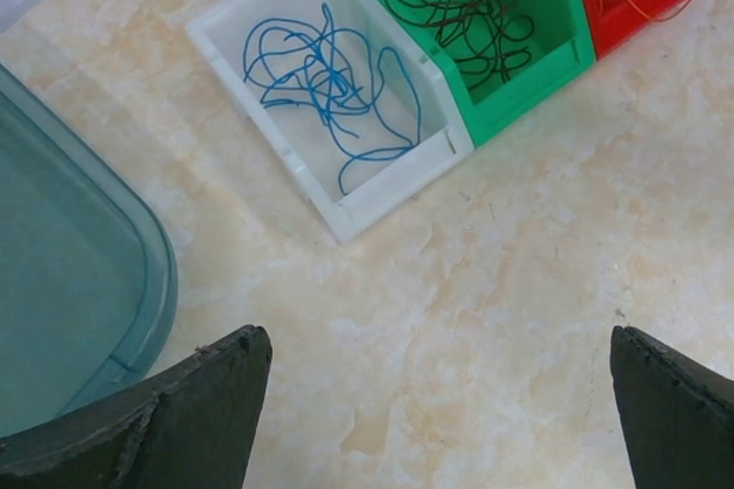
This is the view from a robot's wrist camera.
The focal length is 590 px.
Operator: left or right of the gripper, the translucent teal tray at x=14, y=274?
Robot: left
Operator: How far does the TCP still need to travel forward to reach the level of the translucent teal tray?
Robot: 19.5 centimetres
